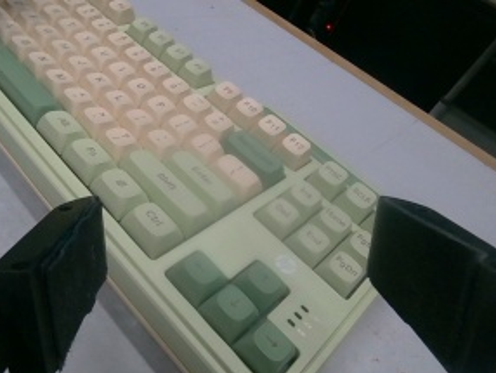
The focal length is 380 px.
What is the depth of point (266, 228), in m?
0.181
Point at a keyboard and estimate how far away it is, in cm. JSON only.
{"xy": [240, 215], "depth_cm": 18.2}
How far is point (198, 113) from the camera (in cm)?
21.6
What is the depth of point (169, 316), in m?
0.140
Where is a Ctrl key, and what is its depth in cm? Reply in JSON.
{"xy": [150, 226], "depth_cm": 15.6}
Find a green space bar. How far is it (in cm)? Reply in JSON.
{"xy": [9, 73], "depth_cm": 19.8}
